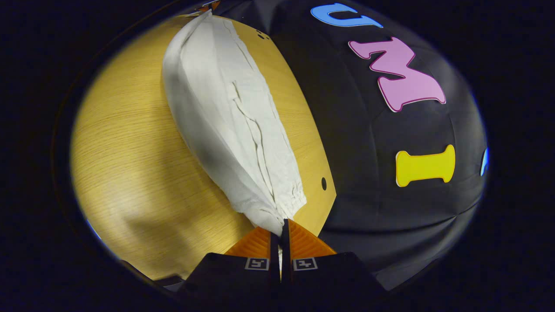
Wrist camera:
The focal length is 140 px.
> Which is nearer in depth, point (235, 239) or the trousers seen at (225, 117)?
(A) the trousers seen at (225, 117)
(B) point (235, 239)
(B) point (235, 239)
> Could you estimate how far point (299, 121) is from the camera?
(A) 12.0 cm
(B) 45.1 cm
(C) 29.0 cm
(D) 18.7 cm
(B) 45.1 cm
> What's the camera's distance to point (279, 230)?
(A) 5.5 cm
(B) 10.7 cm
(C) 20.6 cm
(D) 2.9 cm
(B) 10.7 cm
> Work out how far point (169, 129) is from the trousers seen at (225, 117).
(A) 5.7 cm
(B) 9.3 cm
(B) 9.3 cm
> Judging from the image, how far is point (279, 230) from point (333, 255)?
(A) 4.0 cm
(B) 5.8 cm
(B) 5.8 cm
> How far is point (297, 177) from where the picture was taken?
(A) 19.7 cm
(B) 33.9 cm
(B) 33.9 cm
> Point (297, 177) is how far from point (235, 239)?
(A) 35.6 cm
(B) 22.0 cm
(B) 22.0 cm
